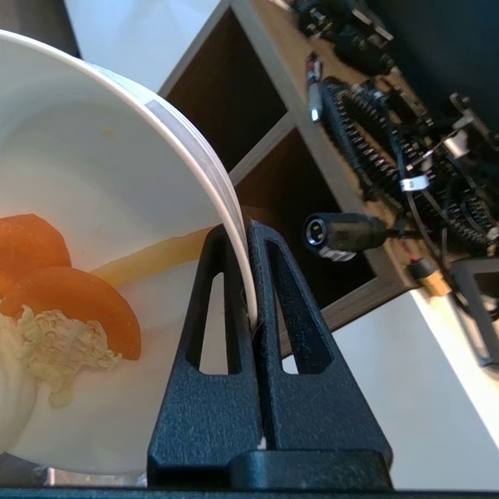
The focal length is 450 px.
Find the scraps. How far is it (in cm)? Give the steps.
Location: (55, 299)
Edge pixels: (17, 283), (139, 327)
Apparent size = √((139 − 17)² + (327 − 283)²) = 130 px
Actual size ≈ 4.3 cm
Depth = focal length × actual size ÷ apparent size = 450 × 4.3 ÷ 130 = 14.9 cm
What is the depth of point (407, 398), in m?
0.336
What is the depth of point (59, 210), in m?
0.146
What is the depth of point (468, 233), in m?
0.374
